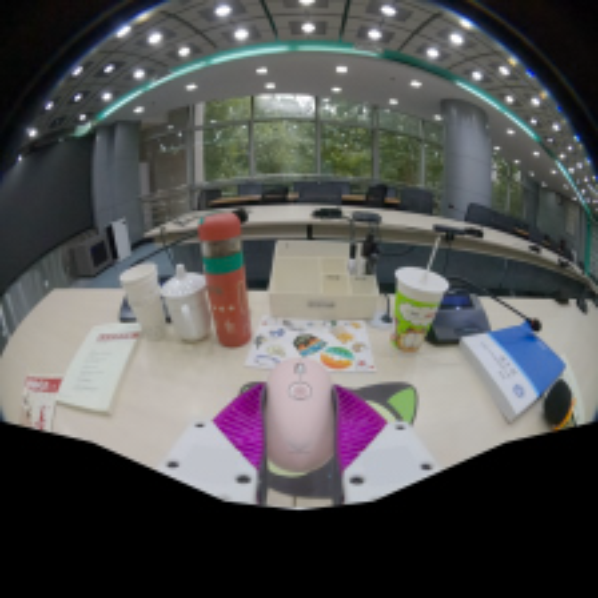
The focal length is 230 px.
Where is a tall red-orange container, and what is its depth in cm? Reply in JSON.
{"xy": [220, 233], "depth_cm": 30.6}
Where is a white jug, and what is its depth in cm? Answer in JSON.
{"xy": [185, 294], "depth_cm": 34.7}
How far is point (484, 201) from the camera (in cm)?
255.0
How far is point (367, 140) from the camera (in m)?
4.097
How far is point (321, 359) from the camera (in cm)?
37.2
